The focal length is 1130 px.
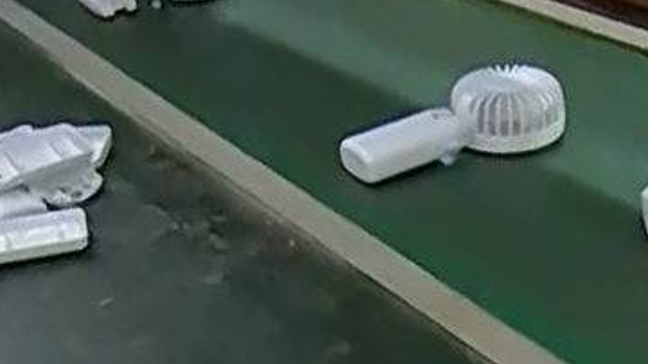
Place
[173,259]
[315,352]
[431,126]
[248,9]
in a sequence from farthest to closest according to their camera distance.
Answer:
[248,9], [431,126], [173,259], [315,352]

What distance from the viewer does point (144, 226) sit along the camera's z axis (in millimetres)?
770

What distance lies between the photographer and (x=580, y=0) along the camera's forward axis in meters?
1.19

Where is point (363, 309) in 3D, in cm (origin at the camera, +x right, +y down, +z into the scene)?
(2.3, 7.4, 65.8)

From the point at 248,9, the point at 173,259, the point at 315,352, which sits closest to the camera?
the point at 315,352

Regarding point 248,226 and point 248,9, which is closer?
point 248,226

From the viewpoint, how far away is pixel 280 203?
779 mm

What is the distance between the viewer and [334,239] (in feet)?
2.35

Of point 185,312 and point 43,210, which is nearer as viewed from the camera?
point 185,312

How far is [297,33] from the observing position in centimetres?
122.1

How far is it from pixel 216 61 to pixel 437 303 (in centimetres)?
52.9

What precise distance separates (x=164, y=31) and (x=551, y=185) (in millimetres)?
495

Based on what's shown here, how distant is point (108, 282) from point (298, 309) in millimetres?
131

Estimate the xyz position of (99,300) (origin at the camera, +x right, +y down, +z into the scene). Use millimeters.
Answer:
(-136, 72, 691)

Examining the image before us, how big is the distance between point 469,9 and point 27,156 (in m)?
0.62

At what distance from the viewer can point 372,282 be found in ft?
2.22

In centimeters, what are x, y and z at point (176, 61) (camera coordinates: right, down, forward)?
(-14.5, -11.8, 111.2)

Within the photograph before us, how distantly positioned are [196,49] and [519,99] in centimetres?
42.4

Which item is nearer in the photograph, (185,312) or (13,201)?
(185,312)

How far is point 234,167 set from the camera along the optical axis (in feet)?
2.70

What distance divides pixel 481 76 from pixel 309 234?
0.22 meters

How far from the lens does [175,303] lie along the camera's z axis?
2.228 ft

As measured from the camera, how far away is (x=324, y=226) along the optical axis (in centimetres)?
72.5
